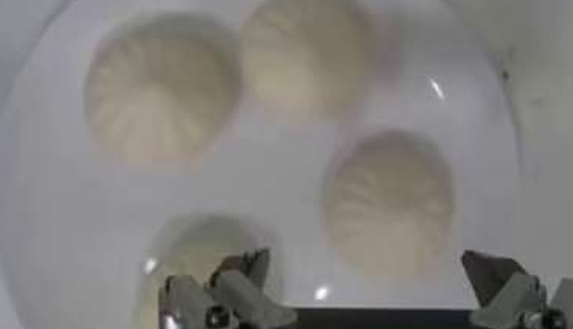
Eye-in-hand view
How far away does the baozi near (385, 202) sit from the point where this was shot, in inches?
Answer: roughly 13.0 inches
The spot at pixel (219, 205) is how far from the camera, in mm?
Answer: roughly 323 millimeters
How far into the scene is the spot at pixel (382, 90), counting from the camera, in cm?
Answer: roughly 32.6 centimeters
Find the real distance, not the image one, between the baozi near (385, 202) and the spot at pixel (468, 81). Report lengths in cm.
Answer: roughly 9.6 centimeters
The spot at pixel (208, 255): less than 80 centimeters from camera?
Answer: yes
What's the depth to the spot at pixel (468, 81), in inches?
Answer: roughly 12.7 inches
